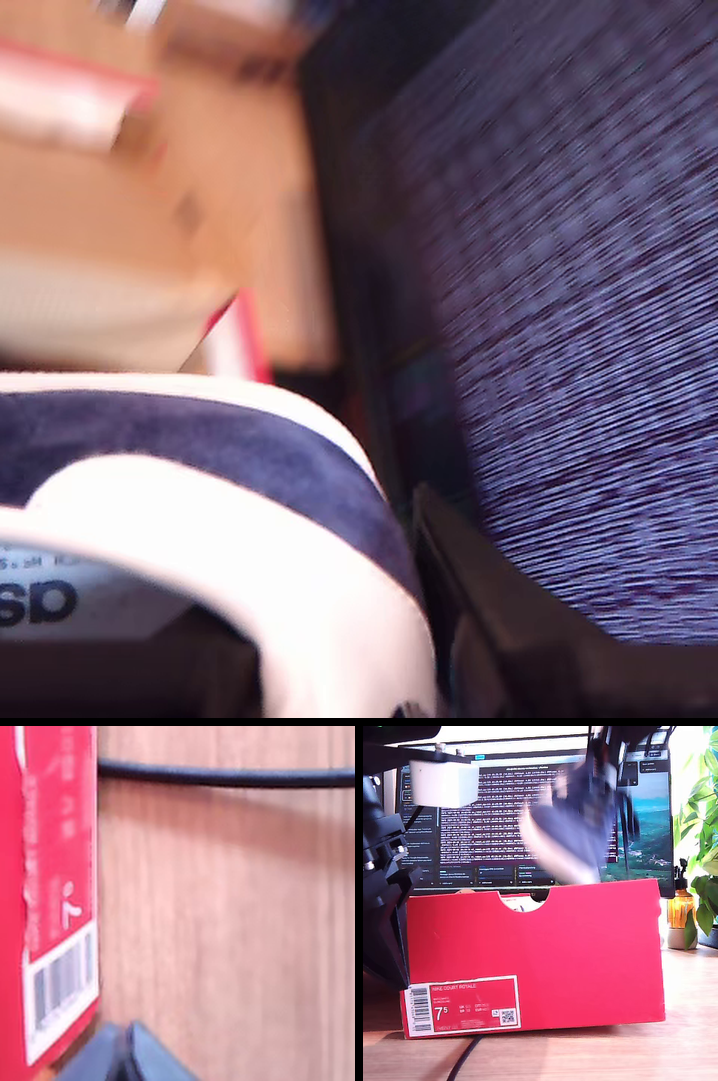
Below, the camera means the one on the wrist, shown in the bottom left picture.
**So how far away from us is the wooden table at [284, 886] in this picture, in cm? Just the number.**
17.2

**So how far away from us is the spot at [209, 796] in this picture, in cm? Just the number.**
17.3

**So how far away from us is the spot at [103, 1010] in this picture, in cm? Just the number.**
18.8

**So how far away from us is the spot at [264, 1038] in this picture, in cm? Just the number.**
17.8

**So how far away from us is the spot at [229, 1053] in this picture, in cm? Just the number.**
18.1

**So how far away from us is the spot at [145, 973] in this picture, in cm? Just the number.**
18.4

